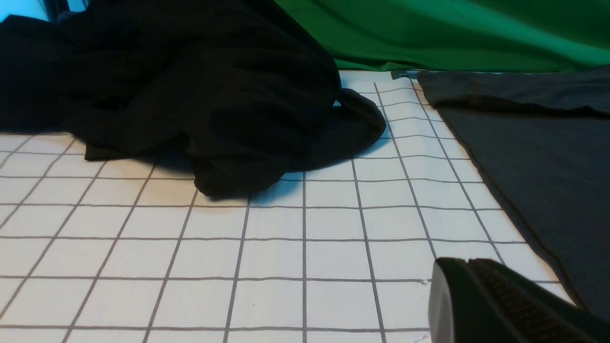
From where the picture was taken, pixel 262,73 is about 412 millimeters away.
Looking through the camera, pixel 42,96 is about 451 millimeters away.
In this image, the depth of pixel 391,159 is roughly 436 millimeters.
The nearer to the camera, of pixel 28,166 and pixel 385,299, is pixel 385,299.
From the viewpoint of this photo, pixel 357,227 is 354 millimeters away.
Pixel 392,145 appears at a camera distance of 460 millimeters.
